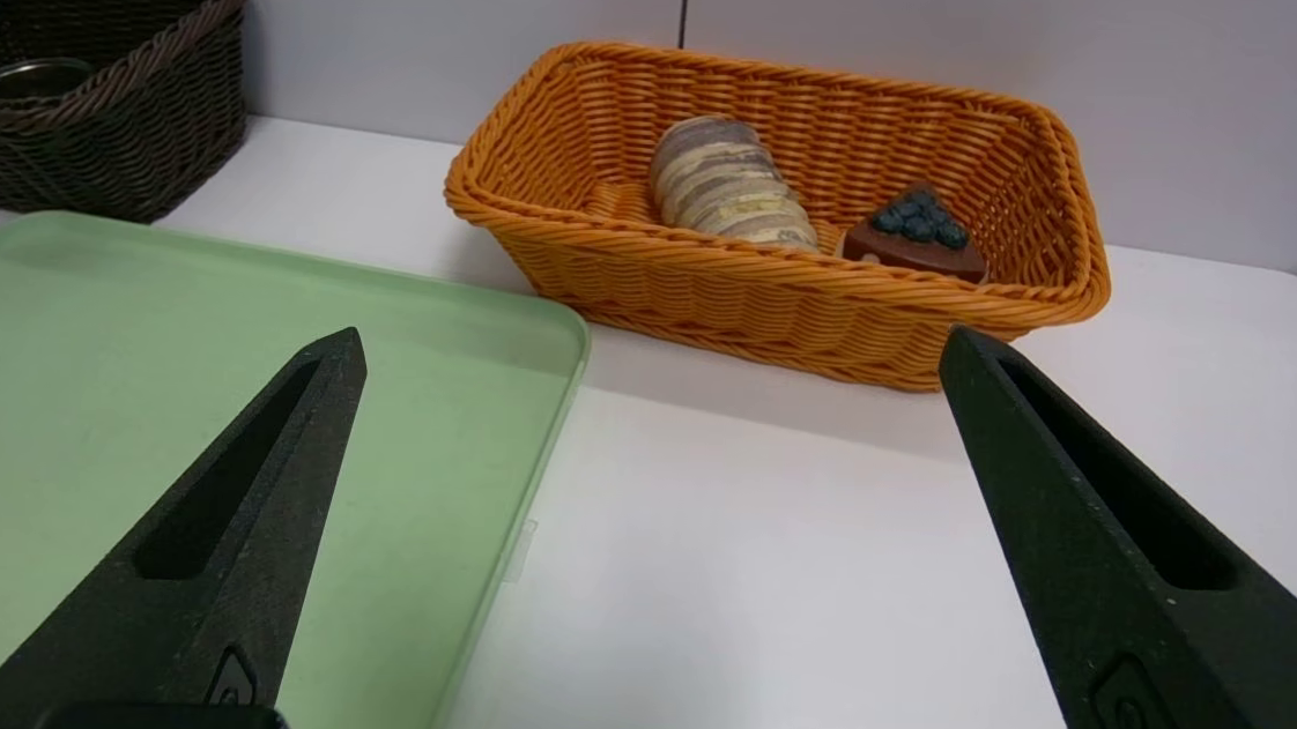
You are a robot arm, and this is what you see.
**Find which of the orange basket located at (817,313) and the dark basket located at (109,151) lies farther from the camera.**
The dark basket

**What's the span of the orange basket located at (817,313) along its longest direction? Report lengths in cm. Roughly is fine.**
30 centimetres

